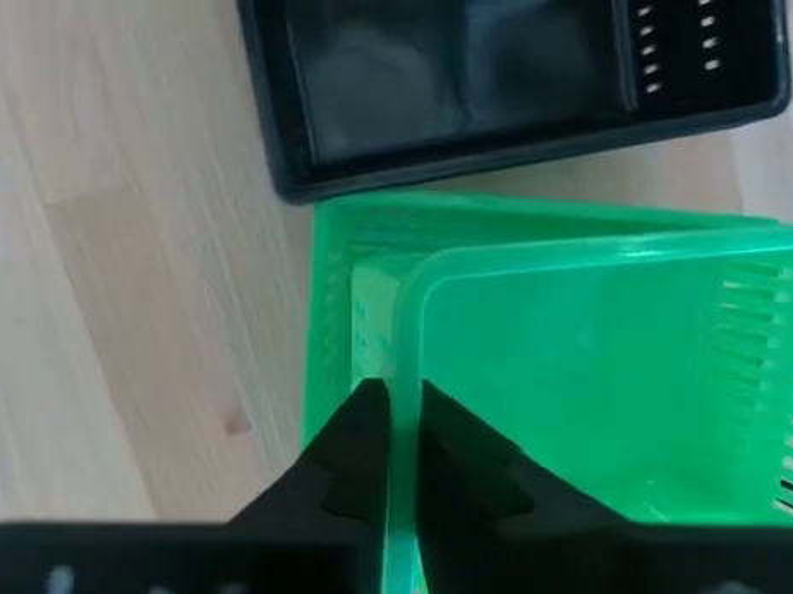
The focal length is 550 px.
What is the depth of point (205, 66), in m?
0.24
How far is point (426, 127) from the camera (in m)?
0.22
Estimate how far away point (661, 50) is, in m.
0.19
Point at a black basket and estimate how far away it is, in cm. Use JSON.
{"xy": [416, 91], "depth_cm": 22.2}
